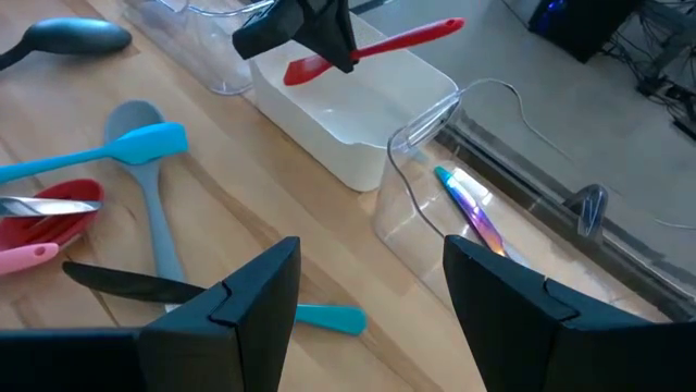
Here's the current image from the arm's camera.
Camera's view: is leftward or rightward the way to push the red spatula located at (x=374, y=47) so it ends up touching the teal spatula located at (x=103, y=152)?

leftward

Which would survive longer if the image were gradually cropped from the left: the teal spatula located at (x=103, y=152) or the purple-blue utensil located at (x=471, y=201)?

the purple-blue utensil

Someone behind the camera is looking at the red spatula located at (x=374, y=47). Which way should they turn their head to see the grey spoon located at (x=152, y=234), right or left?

left

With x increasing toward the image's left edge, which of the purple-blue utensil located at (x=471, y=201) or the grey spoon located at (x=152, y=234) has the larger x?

the grey spoon

